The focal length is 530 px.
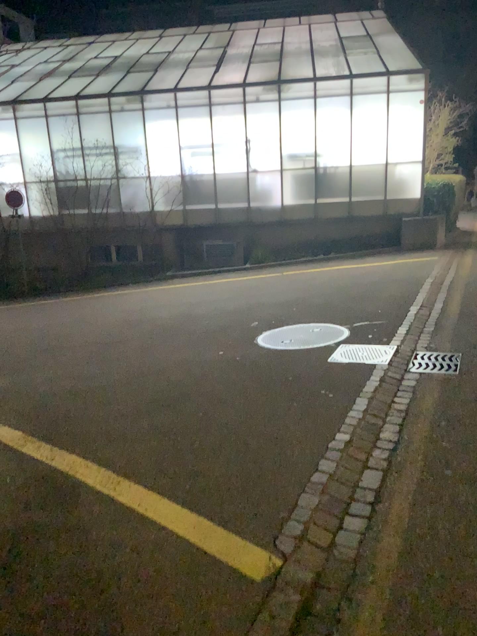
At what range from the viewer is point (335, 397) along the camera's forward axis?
3.79m

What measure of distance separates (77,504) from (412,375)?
2.70 metres

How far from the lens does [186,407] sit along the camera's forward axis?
3.89 metres

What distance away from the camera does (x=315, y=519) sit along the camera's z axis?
8.01 feet

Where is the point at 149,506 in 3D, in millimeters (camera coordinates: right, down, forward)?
(-435, 965, 2611)

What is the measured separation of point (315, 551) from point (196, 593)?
538 mm

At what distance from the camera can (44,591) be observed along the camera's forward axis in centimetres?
208

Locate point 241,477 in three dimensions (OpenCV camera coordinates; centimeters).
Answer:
(2, 88, 281)

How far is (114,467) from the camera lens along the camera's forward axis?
10.1 ft

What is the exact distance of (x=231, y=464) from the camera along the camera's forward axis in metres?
2.96

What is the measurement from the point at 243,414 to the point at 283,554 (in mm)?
1463

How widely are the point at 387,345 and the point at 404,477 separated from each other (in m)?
2.26

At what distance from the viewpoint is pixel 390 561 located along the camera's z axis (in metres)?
2.16

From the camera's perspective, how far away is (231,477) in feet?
9.27

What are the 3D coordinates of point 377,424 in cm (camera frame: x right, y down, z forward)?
(89, 72, 335)

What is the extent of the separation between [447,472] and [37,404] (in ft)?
10.3

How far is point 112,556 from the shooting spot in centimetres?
225
